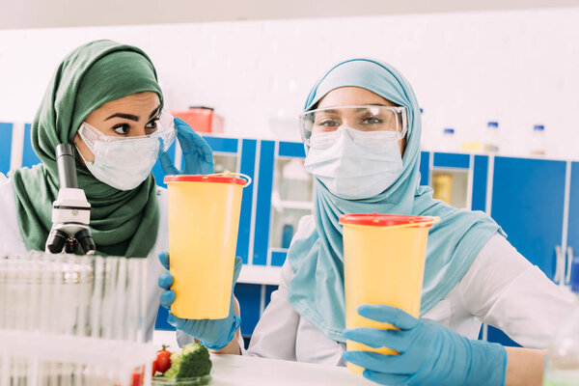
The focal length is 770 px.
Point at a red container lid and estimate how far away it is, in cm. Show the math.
Position in the image: (387, 220)
Endpoints: (340, 218), (439, 220)
Apparent span = √((439 − 340)² + (220 − 218)²) = 99 px
Physical span ≈ 12.2 cm
Distance = focal length × physical span ÷ apparent span = 770 × 12.2 ÷ 99 = 94.9 cm
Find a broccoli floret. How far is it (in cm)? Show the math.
Position in the image: (189, 362)
Endpoints: (164, 374), (208, 354)
Apparent span = √((208 − 164)² + (374 − 354)²) = 48 px
Physical span ≈ 6.3 cm
Distance = focal length × physical span ÷ apparent span = 770 × 6.3 ÷ 48 = 101.1 cm
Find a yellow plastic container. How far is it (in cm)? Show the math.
Position in the image: (382, 267)
Endpoints: (357, 372), (394, 215)
Apparent span = √((394 − 357)² + (372 − 215)²) = 161 px
Physical span ≈ 19.9 cm
Distance = focal length × physical span ÷ apparent span = 770 × 19.9 ÷ 161 = 95.2 cm
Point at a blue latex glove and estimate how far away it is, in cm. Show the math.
Position in the image: (202, 326)
Endpoints: (159, 259), (231, 340)
Apparent span = √((231 − 159)² + (340 − 259)²) = 108 px
Physical span ≈ 16.7 cm
Distance = focal length × physical span ÷ apparent span = 770 × 16.7 ÷ 108 = 119.1 cm
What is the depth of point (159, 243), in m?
1.60
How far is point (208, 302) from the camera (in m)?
1.07
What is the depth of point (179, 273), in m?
1.06
